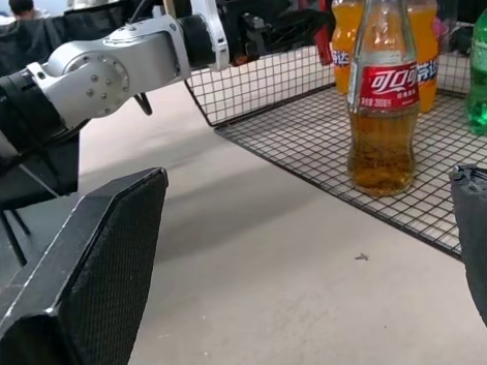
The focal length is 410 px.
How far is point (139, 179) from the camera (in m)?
0.088
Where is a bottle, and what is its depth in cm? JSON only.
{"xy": [383, 91], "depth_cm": 29.4}
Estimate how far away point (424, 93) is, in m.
0.446
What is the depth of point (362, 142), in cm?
31.8
